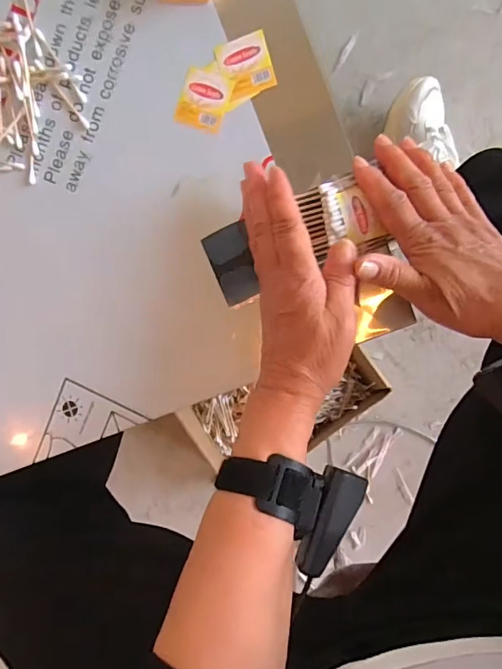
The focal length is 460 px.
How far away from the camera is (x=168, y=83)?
364mm

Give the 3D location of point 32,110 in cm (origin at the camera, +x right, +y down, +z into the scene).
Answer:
(-18.1, -18.5, 38.0)

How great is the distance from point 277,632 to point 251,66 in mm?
386

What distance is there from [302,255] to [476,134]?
2.064 ft

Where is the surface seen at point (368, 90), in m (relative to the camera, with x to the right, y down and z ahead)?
(0.200, -0.414, 0.780)

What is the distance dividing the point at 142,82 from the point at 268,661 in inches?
16.13

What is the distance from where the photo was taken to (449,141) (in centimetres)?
66.5

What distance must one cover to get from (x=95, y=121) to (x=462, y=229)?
0.30 meters

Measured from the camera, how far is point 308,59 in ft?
1.14

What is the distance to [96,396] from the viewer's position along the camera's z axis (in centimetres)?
39.4

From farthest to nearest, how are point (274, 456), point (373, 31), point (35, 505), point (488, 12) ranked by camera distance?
1. point (373, 31)
2. point (488, 12)
3. point (35, 505)
4. point (274, 456)

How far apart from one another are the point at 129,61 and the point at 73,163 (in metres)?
0.09

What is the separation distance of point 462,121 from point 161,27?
0.58m

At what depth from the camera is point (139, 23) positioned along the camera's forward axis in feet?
1.20

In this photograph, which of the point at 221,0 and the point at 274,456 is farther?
the point at 221,0

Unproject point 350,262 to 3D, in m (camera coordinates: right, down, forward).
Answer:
(0.064, -0.047, 0.299)

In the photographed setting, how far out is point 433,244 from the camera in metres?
0.30

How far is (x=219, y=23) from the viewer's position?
355mm

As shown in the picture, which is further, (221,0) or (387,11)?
(387,11)

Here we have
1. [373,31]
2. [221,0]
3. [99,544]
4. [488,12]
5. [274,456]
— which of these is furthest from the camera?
[373,31]

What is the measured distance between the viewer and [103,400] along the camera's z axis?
1.290 feet

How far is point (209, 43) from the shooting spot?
1.173 ft

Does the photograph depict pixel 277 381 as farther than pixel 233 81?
No
